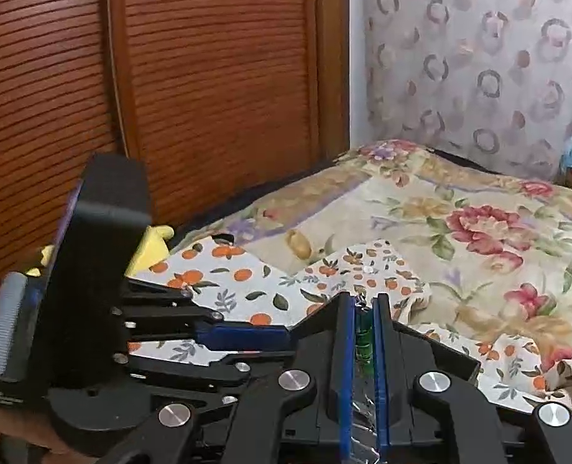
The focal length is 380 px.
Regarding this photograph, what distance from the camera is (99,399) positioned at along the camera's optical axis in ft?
0.433

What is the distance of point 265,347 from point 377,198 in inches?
38.87

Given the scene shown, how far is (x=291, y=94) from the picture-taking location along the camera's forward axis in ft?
4.085

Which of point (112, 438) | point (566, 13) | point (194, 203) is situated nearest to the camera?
point (112, 438)

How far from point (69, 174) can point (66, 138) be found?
88 millimetres

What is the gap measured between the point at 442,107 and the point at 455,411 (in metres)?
2.158

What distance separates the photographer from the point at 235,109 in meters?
1.100

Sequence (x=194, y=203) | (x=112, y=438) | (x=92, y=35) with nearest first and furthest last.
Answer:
1. (x=112, y=438)
2. (x=92, y=35)
3. (x=194, y=203)

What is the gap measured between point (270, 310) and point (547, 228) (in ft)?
3.065

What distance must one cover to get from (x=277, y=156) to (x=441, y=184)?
0.572 m

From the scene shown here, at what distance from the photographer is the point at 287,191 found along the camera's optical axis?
3.726ft

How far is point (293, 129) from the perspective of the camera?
4.283 feet

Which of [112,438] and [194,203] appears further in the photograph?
[194,203]

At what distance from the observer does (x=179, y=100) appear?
95.3 centimetres

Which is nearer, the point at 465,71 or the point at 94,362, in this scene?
the point at 94,362

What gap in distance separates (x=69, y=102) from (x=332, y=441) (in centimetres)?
94.7

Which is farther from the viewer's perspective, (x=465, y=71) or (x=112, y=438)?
(x=465, y=71)

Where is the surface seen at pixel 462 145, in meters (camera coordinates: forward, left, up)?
(1.931, -0.973, 0.483)

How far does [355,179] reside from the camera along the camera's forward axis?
1.221 m

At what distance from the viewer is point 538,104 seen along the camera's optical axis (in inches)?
60.36

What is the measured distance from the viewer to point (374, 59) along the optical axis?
208.8cm

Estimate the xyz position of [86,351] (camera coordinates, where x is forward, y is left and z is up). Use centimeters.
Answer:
(12.8, 7.8, -4.6)

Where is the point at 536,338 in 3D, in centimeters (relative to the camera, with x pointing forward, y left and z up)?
(57.3, -44.7, -20.6)
